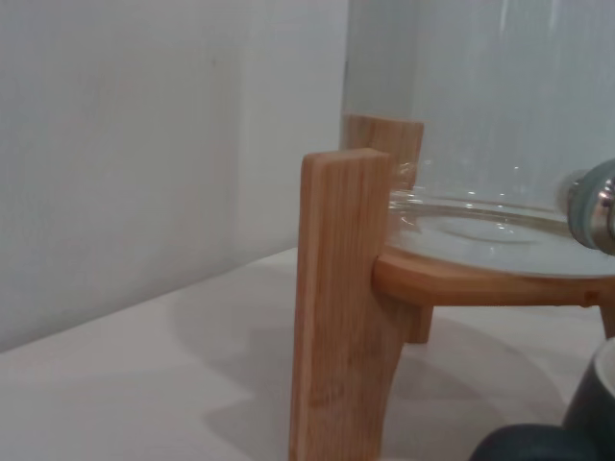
The z-distance from the camera to point (327, 442) is 25.1 cm.
The vector from point (335, 177) to point (327, 442) has a length of 11.7 cm.
Measured from the camera, point (475, 389) is 34.3 cm away.
